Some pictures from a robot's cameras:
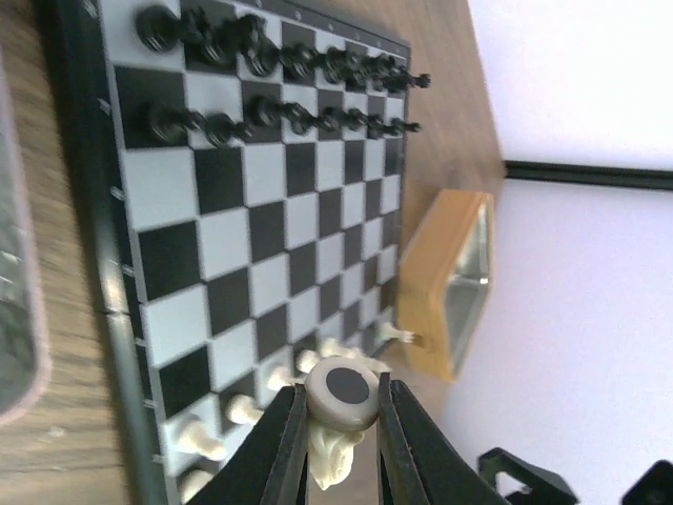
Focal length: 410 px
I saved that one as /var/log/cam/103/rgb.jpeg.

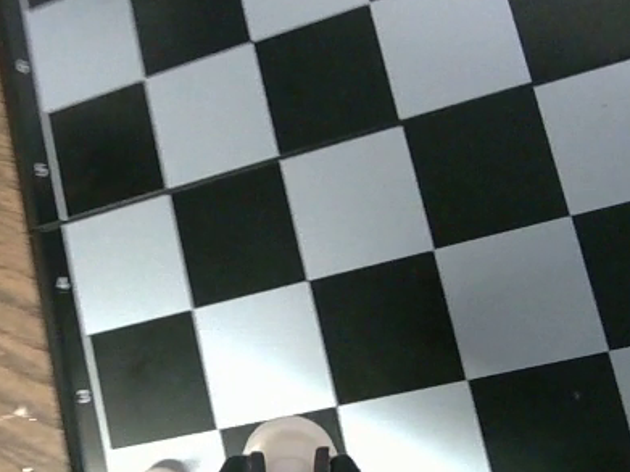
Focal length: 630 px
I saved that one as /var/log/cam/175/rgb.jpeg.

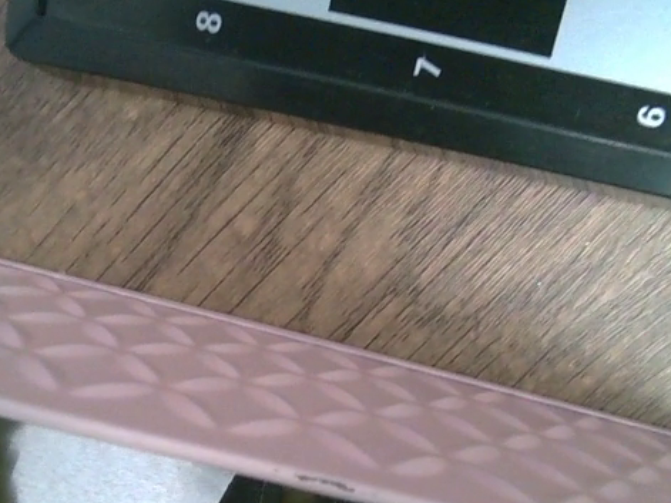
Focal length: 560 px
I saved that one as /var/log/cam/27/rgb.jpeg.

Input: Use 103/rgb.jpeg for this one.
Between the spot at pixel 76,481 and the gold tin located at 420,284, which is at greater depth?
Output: the gold tin located at 420,284
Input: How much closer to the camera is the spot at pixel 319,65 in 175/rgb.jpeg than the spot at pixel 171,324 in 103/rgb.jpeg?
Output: 2.8 cm
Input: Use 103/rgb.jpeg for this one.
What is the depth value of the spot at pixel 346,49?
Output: 26.7 cm
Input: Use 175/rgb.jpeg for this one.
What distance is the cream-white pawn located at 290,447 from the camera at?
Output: 10.4 cm
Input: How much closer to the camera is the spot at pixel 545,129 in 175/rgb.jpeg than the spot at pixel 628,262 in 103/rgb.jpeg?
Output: 56.9 cm
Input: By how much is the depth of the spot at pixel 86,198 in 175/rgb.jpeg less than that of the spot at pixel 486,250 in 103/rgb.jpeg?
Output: 40.6 cm
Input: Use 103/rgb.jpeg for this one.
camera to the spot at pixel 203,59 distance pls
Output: 18.0 cm
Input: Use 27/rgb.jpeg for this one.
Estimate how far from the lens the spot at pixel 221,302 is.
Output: 10.1 cm
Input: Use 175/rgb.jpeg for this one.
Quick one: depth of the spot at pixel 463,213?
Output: 15.3 cm
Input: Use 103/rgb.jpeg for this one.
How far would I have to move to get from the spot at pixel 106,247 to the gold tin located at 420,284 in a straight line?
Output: 31.3 cm
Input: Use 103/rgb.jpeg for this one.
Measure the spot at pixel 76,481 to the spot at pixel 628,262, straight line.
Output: 83.1 cm
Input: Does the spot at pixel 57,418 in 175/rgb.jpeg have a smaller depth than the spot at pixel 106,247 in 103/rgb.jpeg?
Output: no
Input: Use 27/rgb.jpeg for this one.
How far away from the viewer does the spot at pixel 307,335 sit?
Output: 10.2 cm
